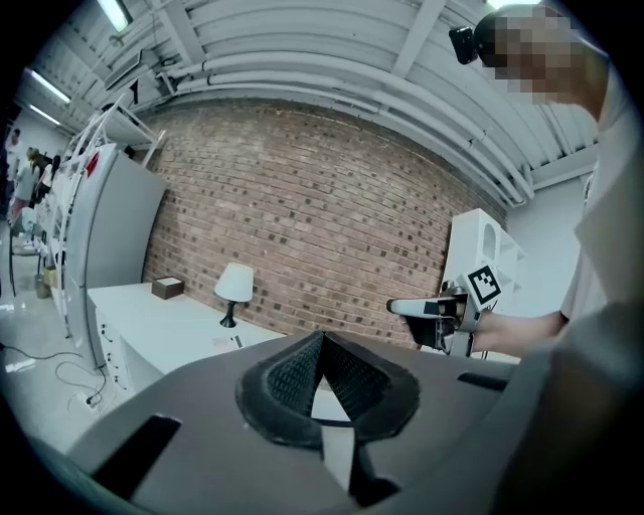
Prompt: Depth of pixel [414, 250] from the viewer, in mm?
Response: 1015

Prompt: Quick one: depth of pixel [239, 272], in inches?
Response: 29.4

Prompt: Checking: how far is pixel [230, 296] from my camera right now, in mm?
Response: 702

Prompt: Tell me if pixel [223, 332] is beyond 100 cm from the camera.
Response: Nope.

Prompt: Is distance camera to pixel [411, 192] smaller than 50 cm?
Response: Nope.

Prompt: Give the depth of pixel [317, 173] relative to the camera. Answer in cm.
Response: 97.6

